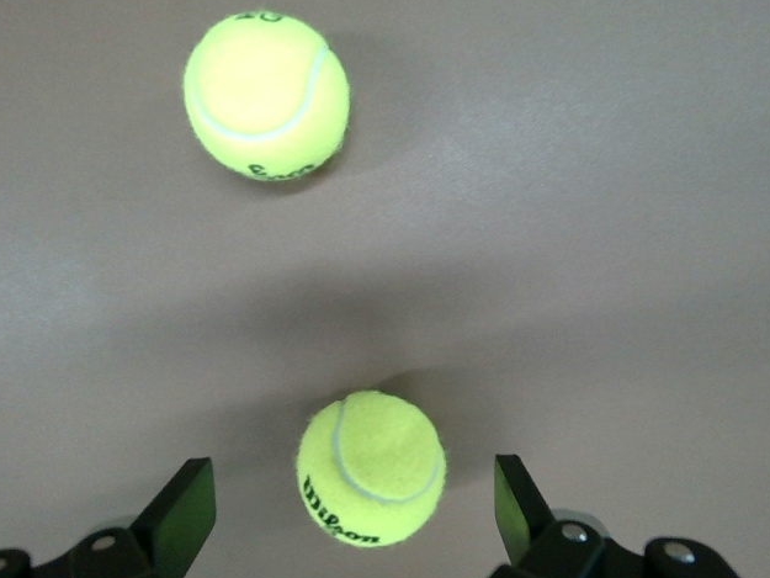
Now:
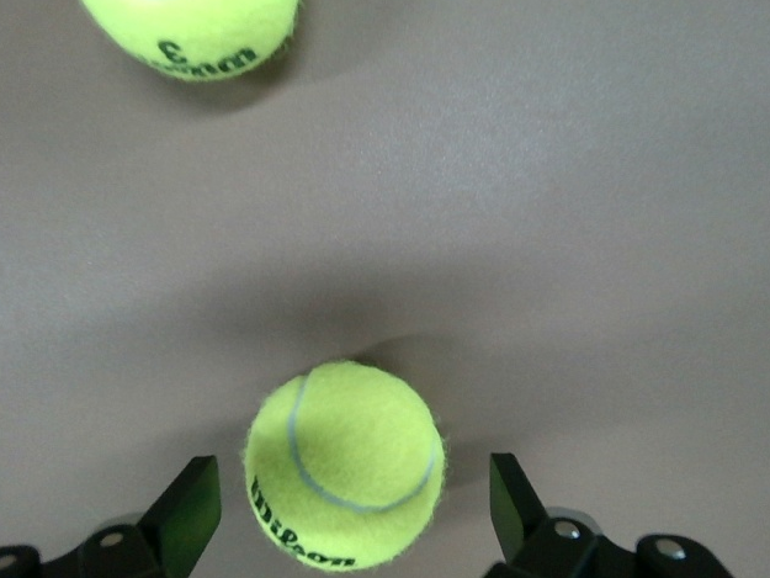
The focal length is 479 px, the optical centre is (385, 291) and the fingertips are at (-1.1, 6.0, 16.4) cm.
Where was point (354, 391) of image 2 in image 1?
[381, 415]
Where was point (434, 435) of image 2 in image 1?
[438, 449]
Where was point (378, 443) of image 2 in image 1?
[398, 454]
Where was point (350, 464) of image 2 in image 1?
[378, 469]
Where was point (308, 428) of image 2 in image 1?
[348, 442]
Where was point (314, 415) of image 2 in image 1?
[352, 433]
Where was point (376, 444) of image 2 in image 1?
[397, 455]
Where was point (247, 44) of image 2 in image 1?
[310, 163]
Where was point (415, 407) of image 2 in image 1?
[425, 427]
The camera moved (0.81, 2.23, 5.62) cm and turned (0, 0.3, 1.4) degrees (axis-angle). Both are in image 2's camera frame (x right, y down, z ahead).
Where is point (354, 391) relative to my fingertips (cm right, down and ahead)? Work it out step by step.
In image 1: (381, 415)
Lens distortion: small
Without the rotation = (381, 415) rotated by (0, -0.3, -1.4) degrees = (382, 415)
Shift in x = 382 - 354 = 28 px
Pixels from centre = 382 - 385 = -3 px
Depth = (focal length * move right - pixels from centre * move ahead) / shift = (479 * 0.81 - (-3) * 5.62) / 28 = (387.99 - (-16.86)) / 28 = 404.85 / 28 = 14.5 cm
Right of the camera = (x - centre x) * depth / focal length = (354 - 385) * 14.5 / 479 = -0.9 cm
Down from the camera = (y - centre y) * depth / focal length = (391 - 291) * 14.5 / 479 = 3.0 cm
Offset = (right, down, depth) - fingertips = (-0.9, 3.0, 14.5) - (-1.1, 6.0, 16.4) = (0.2, -3.0, -1.9) cm
Between the fingers? no
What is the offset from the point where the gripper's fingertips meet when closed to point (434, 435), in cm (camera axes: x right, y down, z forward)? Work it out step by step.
In image 1: (438, 449)
Lens distortion: small, but there's too little parallax to triangulate reliably
Depth by eye ≈ 15.9 cm
Right of the camera = (x - centre x) * depth / focal length = (434 - 385) * 15.9 / 479 = 1.6 cm
Down from the camera = (y - centre y) * depth / focal length = (435 - 291) * 15.9 / 479 = 4.8 cm
Offset = (right, down, depth) - fingertips = (1.6, 4.8, 15.9) - (-1.1, 6.0, 16.4) = (2.7, -1.2, -0.5) cm
Between the fingers? maybe
